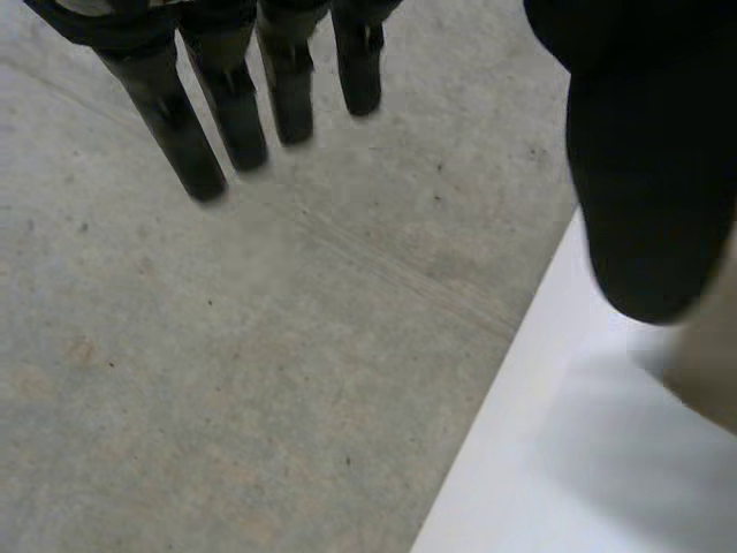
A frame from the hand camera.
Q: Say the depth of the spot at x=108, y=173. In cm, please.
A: 52.3 centimeters
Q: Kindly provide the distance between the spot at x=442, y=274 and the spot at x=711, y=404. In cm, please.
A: 34.6 centimeters
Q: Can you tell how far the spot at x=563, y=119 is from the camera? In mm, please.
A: 562 millimeters
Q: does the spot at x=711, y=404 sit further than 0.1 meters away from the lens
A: Yes
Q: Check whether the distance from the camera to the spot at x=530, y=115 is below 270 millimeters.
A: No
